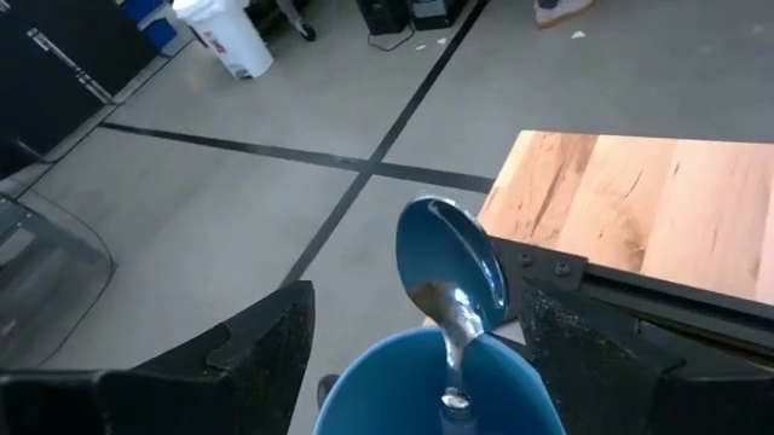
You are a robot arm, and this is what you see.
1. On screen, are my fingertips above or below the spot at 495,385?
Above
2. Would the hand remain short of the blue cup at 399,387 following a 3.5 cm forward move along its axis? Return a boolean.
False
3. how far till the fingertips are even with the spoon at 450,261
12 mm
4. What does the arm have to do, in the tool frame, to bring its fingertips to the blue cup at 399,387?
5 mm left, 52 mm down, 17 mm forward
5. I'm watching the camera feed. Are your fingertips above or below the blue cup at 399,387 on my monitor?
Above
